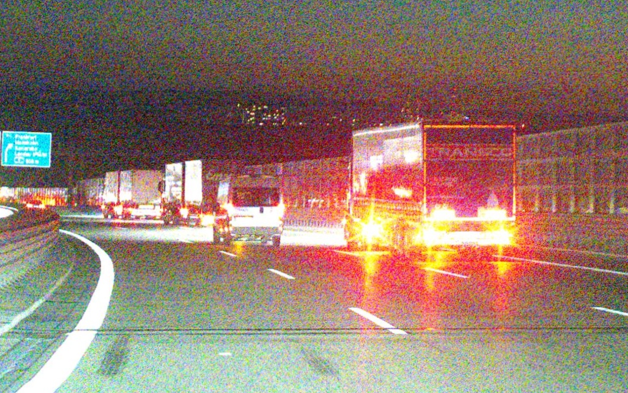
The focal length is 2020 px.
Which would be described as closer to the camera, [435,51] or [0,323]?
[0,323]

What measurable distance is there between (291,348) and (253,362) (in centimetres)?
226

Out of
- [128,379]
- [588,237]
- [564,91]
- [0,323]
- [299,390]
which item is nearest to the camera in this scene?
[299,390]

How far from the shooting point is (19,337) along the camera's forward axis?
79.4 ft

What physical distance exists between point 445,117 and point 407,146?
6.68m

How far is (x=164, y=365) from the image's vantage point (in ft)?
69.0

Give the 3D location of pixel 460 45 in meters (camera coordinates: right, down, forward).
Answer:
(3.85, -3.95, 53.38)

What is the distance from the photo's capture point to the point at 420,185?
57458 millimetres

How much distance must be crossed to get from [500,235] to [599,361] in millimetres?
34285

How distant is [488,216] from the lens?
53432mm

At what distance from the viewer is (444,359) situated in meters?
21.7

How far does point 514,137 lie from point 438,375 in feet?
113

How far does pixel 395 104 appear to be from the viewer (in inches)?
2101

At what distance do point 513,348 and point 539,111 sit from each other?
100 ft

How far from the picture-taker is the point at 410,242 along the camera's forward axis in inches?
2377

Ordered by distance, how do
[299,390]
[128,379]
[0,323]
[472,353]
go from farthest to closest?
[0,323] > [472,353] > [128,379] > [299,390]

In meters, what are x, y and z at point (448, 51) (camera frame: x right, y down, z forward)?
(3.51, -3.76, 53.08)

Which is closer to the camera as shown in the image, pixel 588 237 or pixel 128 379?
pixel 128 379

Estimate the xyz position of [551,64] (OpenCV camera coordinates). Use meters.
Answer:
(6.23, -3.43, 53.29)

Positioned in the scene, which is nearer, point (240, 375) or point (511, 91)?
point (240, 375)

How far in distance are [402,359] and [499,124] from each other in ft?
105

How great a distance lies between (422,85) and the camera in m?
53.5

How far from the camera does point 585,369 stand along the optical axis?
2051 cm
